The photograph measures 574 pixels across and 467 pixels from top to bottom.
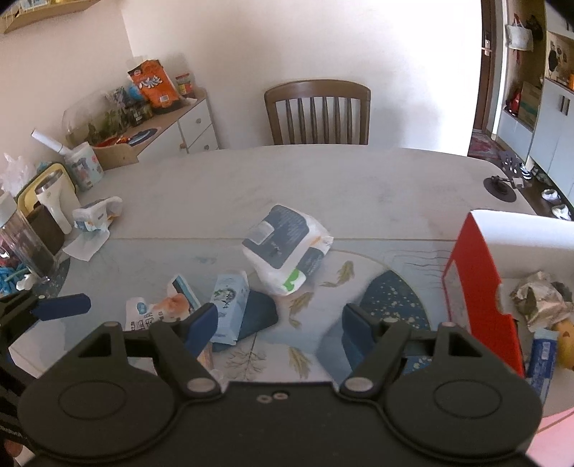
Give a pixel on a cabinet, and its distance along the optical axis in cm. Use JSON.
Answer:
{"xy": [186, 125], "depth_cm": 96.8}

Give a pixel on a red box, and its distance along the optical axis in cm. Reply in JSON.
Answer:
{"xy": [477, 287], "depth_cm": 20.1}

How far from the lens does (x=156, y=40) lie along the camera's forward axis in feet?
2.915

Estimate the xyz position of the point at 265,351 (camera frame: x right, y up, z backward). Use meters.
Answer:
(-0.017, -0.115, -0.273)

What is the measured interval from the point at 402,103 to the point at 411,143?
0.215 metres

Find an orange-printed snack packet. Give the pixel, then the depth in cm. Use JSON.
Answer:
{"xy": [158, 313], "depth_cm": 30.3}

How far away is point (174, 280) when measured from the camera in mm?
327

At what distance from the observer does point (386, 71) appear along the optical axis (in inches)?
36.01

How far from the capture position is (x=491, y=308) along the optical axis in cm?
17.1

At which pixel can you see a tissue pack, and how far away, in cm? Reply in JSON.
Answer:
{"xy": [94, 214], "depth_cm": 41.6}

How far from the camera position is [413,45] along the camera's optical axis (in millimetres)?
791

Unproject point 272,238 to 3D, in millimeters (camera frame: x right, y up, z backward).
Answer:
(-10, 8, -308)

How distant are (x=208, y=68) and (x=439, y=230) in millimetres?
1179

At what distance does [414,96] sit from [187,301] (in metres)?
1.227

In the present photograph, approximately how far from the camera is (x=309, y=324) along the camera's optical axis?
11.40 inches

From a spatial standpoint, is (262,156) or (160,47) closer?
(262,156)

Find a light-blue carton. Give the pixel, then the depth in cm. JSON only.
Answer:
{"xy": [230, 306], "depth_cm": 28.2}

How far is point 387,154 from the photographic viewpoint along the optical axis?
52.6 cm

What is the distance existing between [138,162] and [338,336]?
75.6cm

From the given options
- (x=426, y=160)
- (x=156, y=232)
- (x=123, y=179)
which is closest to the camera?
(x=156, y=232)

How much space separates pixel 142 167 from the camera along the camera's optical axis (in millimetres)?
664

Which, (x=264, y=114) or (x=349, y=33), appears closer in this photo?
(x=349, y=33)

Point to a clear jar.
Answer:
(25, 240)
